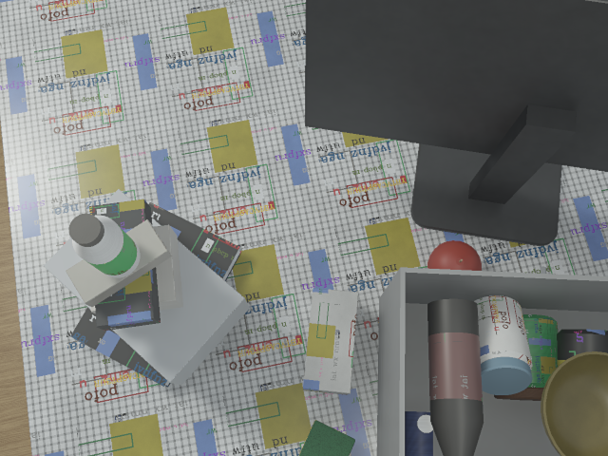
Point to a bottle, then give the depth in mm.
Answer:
[104,245], 649 mm

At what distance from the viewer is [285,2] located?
1.10 metres

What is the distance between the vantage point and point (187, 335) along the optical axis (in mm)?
843

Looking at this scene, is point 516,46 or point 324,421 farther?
point 324,421

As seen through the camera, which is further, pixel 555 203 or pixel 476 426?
pixel 555 203

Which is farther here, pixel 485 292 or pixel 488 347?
pixel 485 292

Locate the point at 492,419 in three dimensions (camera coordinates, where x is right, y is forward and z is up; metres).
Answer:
(0.263, 0.926, -0.267)

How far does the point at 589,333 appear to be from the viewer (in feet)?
2.71

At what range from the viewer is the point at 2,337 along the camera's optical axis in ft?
5.85

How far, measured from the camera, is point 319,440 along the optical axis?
2.942 ft

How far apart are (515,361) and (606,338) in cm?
13.9

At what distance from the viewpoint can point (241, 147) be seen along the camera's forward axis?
1036 millimetres

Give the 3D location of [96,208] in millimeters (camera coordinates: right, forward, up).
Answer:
(-247, 790, 23)

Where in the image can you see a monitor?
(468,101)

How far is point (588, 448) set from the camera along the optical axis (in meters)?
0.79

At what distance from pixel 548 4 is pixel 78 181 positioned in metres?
0.72

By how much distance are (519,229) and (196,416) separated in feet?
1.78

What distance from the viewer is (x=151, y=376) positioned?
0.91 m

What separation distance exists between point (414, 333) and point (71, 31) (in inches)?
28.76
